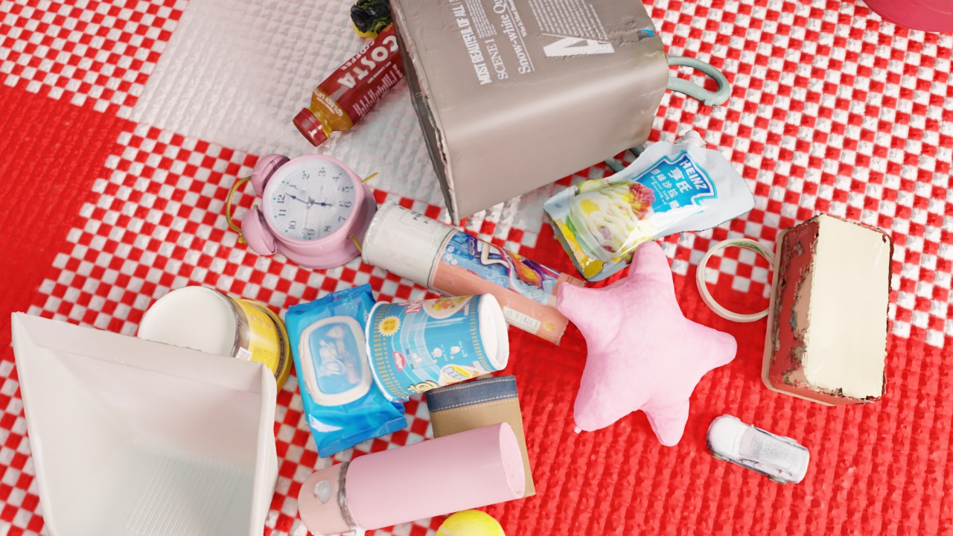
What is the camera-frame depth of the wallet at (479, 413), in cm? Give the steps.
Edges: (503, 375), (524, 497)
Real size across the view ~ 11.7 cm
Size in the image = sqrt((524 - 503)**2 + (497 - 375)**2) = 124 px
Focal length ~ 680 px
Distance from the camera = focal length * real size / size in the image = 680 * 11.7 / 124 = 64.2 cm
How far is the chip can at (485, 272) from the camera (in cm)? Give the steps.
Edges: (365, 232), (568, 320)
Real size across the view ~ 21.9 cm
Size in the image = sqrt((568 - 365)**2 + (320 - 232)**2) = 221 px
Distance from the camera = focal length * real size / size in the image = 680 * 21.9 / 221 = 67.4 cm
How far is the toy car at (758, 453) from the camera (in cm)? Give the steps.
Edges: (707, 430), (807, 468)
Real size across the view ~ 9.8 cm
Size in the image = sqrt((807 - 707)**2 + (468 - 430)**2) = 107 px
Distance from the camera = focal length * real size / size in the image = 680 * 9.8 / 107 = 62.3 cm
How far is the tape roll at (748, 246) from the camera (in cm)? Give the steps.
Edges: (735, 238), (735, 322)
Real size across the view ~ 8.4 cm
Size in the image = 322 - 238 = 84 px
Distance from the camera = focal length * real size / size in the image = 680 * 8.4 / 84 = 68.0 cm
